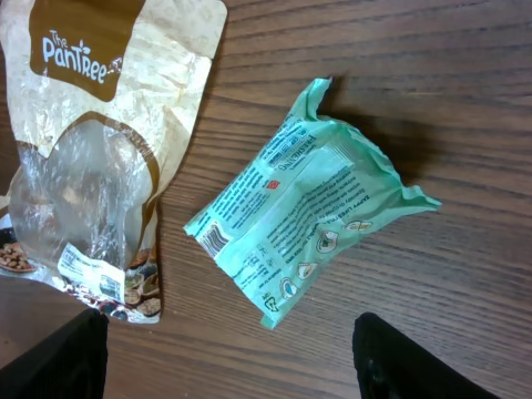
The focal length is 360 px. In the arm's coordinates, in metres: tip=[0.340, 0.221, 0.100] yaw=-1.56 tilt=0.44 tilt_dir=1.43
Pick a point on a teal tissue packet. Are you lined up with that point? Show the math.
Teal tissue packet: pixel (317, 193)
Going straight down, the gripper lands at: (309, 225)
Offset right in the picture ≈ 0.002 m
Offset up in the picture ≈ 0.014 m
Picture right, in the arm's axes = (cos(yaw), sin(yaw)) = (cos(-1.56), sin(-1.56)) = (0.011, -1.000)
Picture up, in the arm's axes = (-sin(yaw), cos(yaw)) = (1.000, 0.011)
Move = offset right * picture right + offset up * picture up = 0.002 * (0.011, -1.000) + 0.014 * (1.000, 0.011) = (0.014, -0.002) m
New position = tip + move = (0.340, 0.221) + (0.014, -0.002) = (0.354, 0.219) m
Distance to move = sqrt(0.014^2 + (-0.002)^2) = 0.014 m
Lined up (within 0.02 m)? 0.014 < 0.02, so yes
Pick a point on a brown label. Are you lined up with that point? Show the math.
Brown label: pixel (79, 28)
Going straight down, the gripper lands at: (309, 225)
Offset right in the picture ≈ -0.135 m
Offset up in the picture ≈ 0.082 m
Picture right, in the arm's axes = (cos(yaw), sin(yaw)) = (cos(-1.56), sin(-1.56)) = (0.011, -1.000)
Picture up, in the arm's axes = (-sin(yaw), cos(yaw)) = (1.000, 0.011)
Move = offset right * picture right + offset up * picture up = -0.135 * (0.011, -1.000) + 0.082 * (1.000, 0.011) = (0.081, 0.136) m
New position = tip + move = (0.340, 0.221) + (0.081, 0.136) = (0.421, 0.357) m
Distance to move = sqrt(0.081^2 + 0.136^2) = 0.158 m
Lined up (within 0.02 m)? 0.158 >= 0.02, so no
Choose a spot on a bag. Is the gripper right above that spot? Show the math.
Bag: pixel (108, 59)
Going straight down, the gripper lands at: (309, 225)
Offset right in the picture ≈ -0.115 m
Offset up in the picture ≈ 0.066 m
Picture right, in the arm's axes = (cos(yaw), sin(yaw)) = (cos(-1.56), sin(-1.56)) = (0.011, -1.000)
Picture up, in the arm's axes = (-sin(yaw), cos(yaw)) = (1.000, 0.011)
Move = offset right * picture right + offset up * picture up = -0.115 * (0.011, -1.000) + 0.066 * (1.000, 0.011) = (0.065, 0.116) m
New position = tip + move = (0.340, 0.221) + (0.065, 0.116) = (0.405, 0.337) m
Distance to move = sqrt(0.065^2 + 0.116^2) = 0.133 m
Lined up (within 0.02 m)? 0.133 >= 0.02, so no
